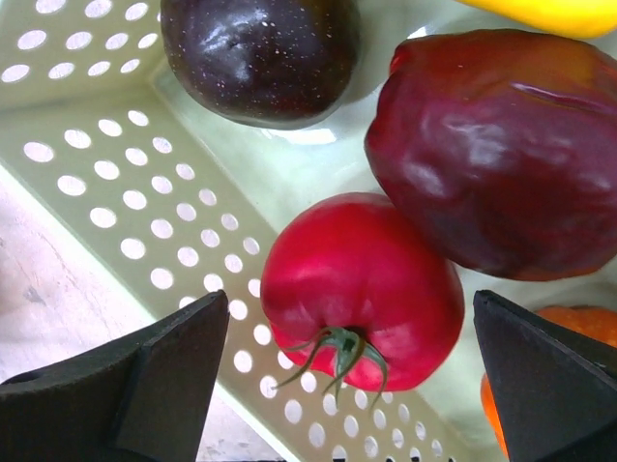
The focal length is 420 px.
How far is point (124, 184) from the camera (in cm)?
16.2
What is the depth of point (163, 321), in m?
0.112
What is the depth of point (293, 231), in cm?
15.3
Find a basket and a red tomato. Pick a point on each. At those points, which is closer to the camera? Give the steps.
Basket: pixel (169, 188), depth ≈ 17.7 cm
Red tomato: pixel (361, 292), depth ≈ 13.8 cm
Comparison: 13.8 < 17.7
Closer to the camera: red tomato
